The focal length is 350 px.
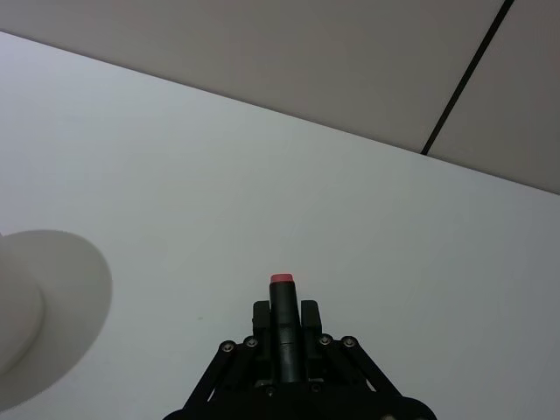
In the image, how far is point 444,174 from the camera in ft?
0.747

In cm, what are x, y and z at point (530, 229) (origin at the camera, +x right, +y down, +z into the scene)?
(15.8, 1.2, 21.3)

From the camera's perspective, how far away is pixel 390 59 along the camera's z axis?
224mm

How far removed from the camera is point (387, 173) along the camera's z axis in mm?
227

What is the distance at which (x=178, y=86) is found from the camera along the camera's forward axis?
25.9 cm

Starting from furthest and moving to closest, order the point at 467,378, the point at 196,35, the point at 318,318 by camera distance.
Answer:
the point at 196,35, the point at 467,378, the point at 318,318

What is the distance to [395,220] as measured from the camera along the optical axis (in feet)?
0.699

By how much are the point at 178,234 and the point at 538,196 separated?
0.231 m

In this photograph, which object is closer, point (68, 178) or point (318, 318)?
point (318, 318)

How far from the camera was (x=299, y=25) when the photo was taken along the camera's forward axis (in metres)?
0.229

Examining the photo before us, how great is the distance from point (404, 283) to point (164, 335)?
0.135m

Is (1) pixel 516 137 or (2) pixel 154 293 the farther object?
(1) pixel 516 137

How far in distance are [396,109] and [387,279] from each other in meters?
0.127

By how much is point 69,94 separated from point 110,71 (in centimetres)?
3.6

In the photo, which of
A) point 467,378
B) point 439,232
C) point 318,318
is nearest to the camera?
point 318,318

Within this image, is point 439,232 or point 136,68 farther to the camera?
point 136,68

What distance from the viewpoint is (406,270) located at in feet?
0.657

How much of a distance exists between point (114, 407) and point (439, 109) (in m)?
0.262

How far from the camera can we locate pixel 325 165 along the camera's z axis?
0.228 m

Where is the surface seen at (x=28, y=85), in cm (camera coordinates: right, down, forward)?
(-18.4, -9.3, 25.3)

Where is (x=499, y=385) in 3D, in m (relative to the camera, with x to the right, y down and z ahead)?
(0.114, 0.090, 0.174)

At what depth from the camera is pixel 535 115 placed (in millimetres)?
216
